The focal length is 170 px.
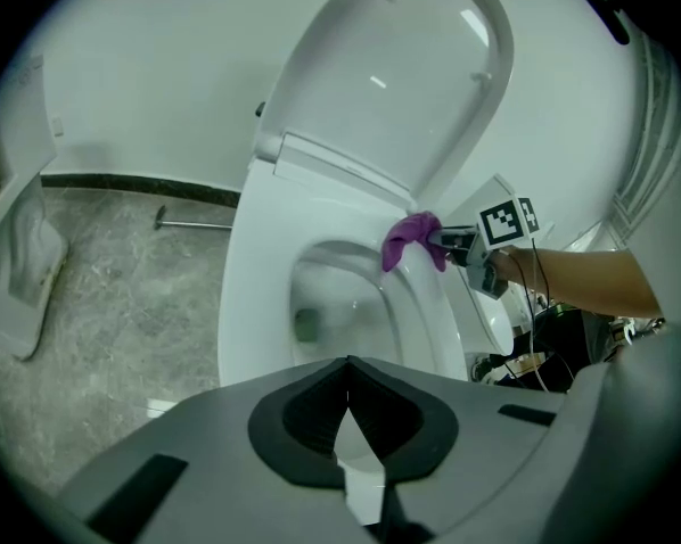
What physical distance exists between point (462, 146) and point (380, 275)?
0.35 m

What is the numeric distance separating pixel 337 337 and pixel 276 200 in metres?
0.35

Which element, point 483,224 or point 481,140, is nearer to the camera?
point 483,224

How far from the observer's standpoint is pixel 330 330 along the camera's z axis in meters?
0.43

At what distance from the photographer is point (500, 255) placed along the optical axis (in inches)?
8.25

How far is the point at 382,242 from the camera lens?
0.988 ft

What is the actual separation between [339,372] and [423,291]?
0.815 ft

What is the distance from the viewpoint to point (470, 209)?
0.53 meters

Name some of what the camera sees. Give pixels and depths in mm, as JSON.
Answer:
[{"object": "seat", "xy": [252, 312], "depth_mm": 147}]

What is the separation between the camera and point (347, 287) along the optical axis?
42.0cm

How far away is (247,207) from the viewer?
190 millimetres

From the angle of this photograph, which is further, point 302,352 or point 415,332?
point 302,352

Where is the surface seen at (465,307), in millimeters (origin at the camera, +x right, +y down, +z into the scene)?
(439, 127, 525)

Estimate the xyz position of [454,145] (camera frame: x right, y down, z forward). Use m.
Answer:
(0.261, -0.292, 0.298)

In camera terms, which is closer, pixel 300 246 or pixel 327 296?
pixel 300 246

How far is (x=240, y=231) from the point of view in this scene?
17.3 cm

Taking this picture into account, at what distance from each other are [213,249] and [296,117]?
58.5 cm

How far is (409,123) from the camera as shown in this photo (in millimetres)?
265
